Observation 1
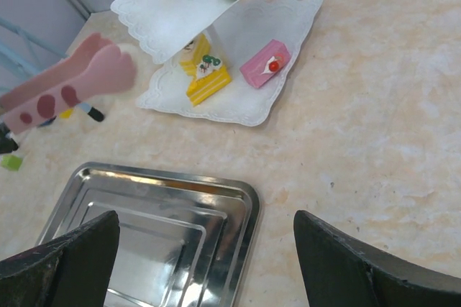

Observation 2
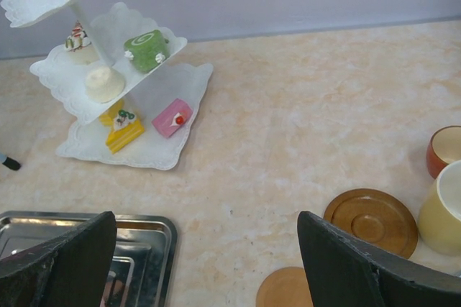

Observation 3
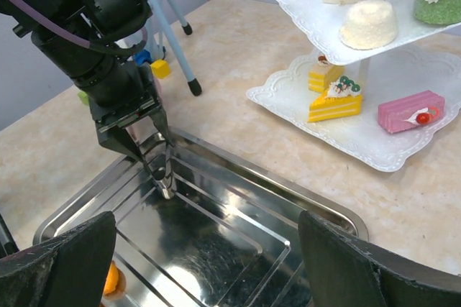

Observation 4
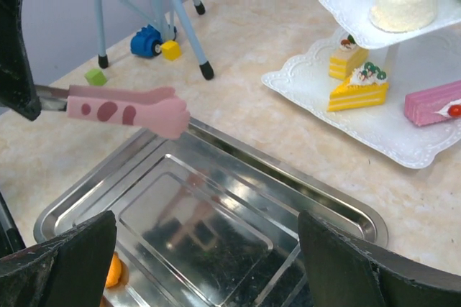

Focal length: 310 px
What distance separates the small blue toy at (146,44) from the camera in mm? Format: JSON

{"estimate_mm": 590}

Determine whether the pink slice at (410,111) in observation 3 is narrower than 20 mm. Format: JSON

{"estimate": false}

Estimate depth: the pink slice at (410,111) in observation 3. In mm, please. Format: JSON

{"estimate_mm": 373}

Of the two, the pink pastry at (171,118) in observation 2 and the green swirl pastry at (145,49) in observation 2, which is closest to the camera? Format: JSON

{"estimate": "green swirl pastry"}

